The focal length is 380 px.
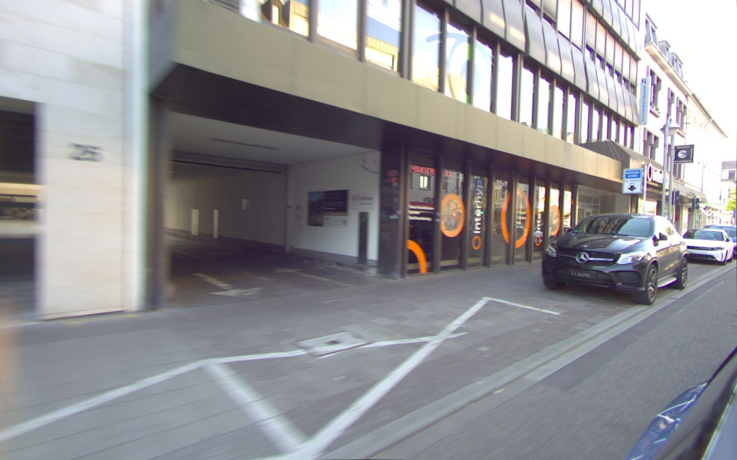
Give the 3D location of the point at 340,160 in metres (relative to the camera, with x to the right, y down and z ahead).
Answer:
(-0.64, -1.73, 10.52)

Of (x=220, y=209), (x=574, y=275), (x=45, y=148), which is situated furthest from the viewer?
(x=220, y=209)

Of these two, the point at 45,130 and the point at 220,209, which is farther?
the point at 220,209

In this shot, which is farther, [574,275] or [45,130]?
[574,275]

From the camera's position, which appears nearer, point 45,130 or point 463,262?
point 45,130

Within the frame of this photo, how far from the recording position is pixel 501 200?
1248 centimetres

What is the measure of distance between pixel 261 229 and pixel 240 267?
176 inches

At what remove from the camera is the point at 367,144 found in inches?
378

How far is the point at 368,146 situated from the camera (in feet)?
30.9

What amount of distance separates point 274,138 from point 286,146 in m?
1.01

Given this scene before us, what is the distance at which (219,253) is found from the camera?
13.0 m

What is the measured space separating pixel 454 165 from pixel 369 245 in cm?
369

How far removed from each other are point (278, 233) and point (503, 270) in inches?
291

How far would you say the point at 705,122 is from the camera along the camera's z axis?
1325 inches

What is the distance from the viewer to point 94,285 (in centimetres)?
501

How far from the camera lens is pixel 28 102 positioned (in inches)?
184

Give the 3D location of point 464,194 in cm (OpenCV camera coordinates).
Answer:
(281, -83, 1060)

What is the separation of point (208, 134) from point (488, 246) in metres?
8.16

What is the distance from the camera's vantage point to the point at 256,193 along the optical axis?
570 inches

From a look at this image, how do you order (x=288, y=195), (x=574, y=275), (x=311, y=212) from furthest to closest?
1. (x=288, y=195)
2. (x=311, y=212)
3. (x=574, y=275)

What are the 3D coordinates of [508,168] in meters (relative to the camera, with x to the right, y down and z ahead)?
(4.69, -1.76, 12.28)

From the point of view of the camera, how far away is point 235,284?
7.51 metres

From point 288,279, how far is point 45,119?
4.89m
